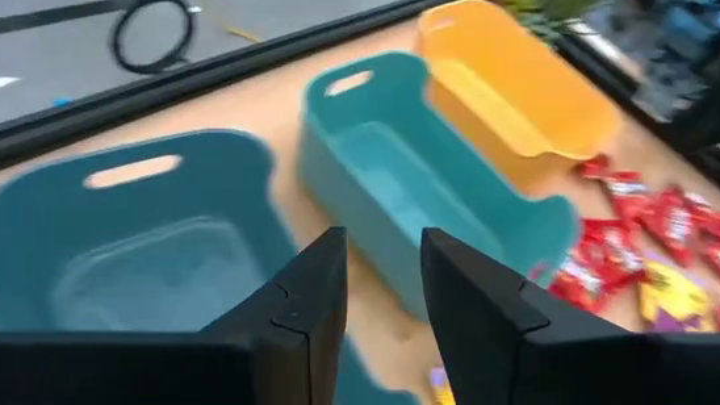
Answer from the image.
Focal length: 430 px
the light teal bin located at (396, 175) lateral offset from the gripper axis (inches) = right 1.1
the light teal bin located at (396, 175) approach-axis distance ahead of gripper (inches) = 10.2
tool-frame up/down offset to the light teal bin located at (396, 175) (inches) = down 3.0
